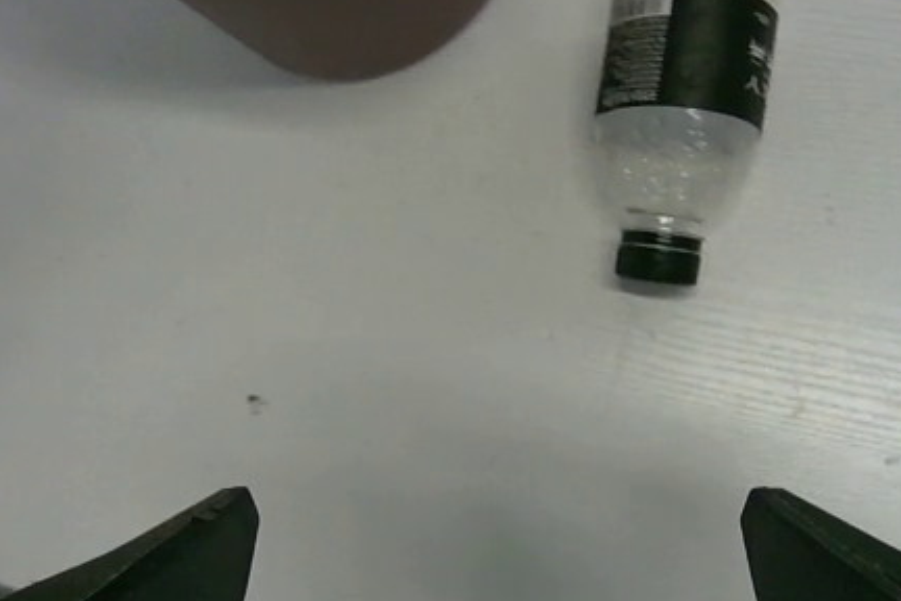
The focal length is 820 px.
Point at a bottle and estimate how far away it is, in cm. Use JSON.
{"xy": [689, 59], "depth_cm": 27.5}
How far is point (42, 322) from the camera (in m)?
0.397
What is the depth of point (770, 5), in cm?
28.2
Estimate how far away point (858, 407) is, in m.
0.311
